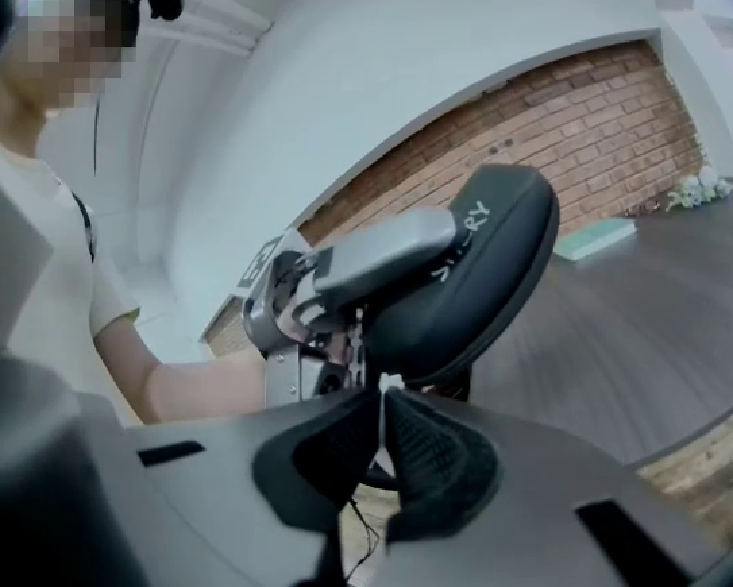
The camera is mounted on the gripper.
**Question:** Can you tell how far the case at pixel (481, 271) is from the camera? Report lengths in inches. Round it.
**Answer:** about 4 inches

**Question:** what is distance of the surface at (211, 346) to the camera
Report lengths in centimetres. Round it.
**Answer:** about 299 centimetres

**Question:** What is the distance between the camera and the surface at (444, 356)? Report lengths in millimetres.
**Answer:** about 103 millimetres

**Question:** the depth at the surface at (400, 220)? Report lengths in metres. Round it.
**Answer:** about 0.11 metres

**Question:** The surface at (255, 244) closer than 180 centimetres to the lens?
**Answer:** yep

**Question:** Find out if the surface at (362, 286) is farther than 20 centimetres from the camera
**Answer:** nope

